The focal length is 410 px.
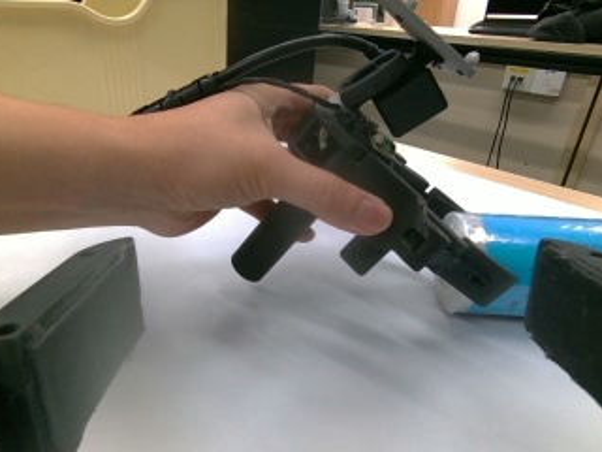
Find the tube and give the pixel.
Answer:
(574,236)

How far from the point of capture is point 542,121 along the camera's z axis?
53.19 inches

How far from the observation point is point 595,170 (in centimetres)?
131.3

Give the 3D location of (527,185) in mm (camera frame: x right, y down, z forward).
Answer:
(273, -49, 494)

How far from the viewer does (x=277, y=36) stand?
1301 millimetres

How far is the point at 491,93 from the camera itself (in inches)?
55.79

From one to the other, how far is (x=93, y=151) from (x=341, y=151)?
104 millimetres

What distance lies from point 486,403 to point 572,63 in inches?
55.03

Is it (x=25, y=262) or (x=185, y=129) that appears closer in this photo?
(x=185, y=129)

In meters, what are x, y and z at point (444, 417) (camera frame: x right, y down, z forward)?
(0.065, 0.087, 0.186)

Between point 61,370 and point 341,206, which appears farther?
point 341,206

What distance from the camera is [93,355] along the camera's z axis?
0.074 meters

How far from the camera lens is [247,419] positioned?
0.596 ft

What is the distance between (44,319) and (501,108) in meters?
1.593

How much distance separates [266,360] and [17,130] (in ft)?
0.495

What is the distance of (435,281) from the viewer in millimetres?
267

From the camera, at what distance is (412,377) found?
0.205 metres

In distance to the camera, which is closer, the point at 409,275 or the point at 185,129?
the point at 185,129
